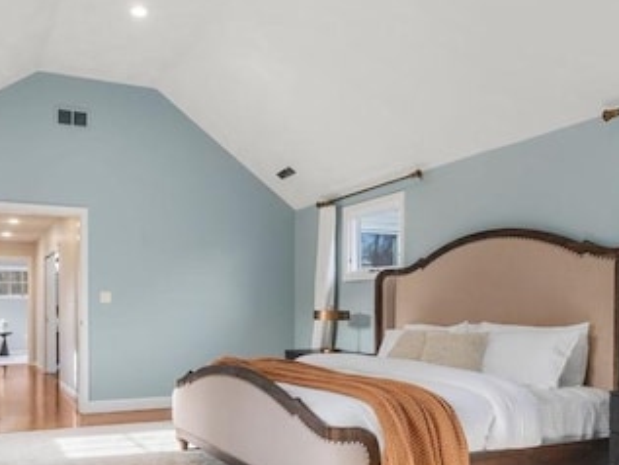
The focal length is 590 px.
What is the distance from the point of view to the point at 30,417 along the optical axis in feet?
17.3

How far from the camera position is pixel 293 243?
24.2ft

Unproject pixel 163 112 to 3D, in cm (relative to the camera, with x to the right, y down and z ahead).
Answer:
(-166, -133, 658)

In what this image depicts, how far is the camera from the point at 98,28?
511 cm

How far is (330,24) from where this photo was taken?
15.2 ft

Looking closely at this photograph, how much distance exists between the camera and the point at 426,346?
440 centimetres

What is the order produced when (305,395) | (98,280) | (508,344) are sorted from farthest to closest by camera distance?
(98,280), (508,344), (305,395)

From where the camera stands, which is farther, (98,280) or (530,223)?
(98,280)

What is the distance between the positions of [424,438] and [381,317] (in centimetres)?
289

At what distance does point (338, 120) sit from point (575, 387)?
2.98 metres

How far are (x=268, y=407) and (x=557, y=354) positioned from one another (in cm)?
183

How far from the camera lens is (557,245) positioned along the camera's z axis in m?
4.35

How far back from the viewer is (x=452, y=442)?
2923mm

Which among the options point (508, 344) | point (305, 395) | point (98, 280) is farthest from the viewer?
point (98, 280)

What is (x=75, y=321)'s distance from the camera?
6519 millimetres

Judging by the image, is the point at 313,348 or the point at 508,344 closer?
the point at 508,344

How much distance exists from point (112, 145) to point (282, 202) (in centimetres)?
217

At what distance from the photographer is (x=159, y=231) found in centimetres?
642

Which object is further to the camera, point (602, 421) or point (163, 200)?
point (163, 200)

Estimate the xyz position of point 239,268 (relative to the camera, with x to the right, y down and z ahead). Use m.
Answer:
(-0.85, 0.44, 6.92)

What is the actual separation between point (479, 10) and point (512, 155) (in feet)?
4.11

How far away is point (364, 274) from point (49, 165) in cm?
346

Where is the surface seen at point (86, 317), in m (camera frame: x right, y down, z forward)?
(-2.36, 0.89, 5.89)
